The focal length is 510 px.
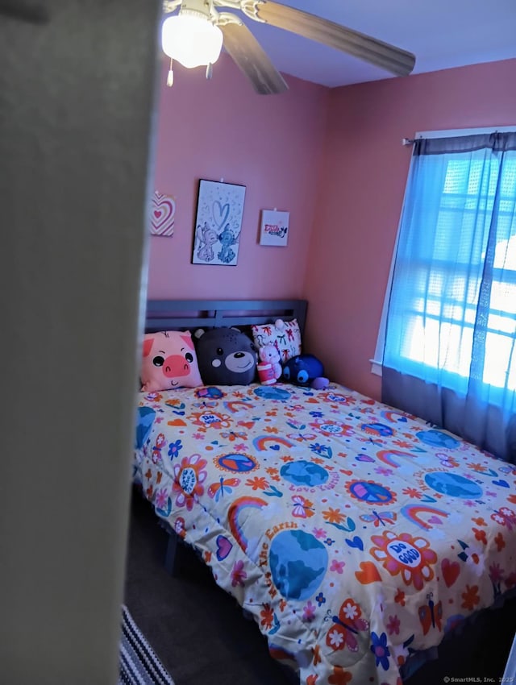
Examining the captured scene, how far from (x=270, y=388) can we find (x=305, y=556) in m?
1.66

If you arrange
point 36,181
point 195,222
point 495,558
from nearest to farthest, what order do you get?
1. point 36,181
2. point 495,558
3. point 195,222

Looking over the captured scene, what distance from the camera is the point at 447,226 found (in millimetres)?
2938

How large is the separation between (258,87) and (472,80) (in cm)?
147

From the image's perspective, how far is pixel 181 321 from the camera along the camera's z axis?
3.36 metres

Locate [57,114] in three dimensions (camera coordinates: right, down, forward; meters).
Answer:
(-0.08, -0.09, 0.21)

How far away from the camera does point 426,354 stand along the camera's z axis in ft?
10.1

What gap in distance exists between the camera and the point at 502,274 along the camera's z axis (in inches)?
105

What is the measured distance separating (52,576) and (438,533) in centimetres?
194

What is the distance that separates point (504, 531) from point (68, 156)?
7.47ft

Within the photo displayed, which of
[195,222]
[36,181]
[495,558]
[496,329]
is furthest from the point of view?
[195,222]

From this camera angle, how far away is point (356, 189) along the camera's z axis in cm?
355

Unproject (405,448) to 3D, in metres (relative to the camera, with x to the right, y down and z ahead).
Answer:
(0.76, 0.55, 2.65)

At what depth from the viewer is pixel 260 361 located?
3512 mm

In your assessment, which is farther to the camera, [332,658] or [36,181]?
[332,658]

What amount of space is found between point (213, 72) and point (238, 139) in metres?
0.42

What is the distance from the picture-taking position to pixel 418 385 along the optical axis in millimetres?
3150

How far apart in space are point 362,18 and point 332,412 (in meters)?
2.03

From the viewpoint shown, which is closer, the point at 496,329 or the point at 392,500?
the point at 392,500

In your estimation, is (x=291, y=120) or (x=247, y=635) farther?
(x=291, y=120)

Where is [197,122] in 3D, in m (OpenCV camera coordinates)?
(-0.37, -1.36, 3.16)

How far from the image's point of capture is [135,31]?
21 centimetres

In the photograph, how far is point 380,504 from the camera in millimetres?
2084
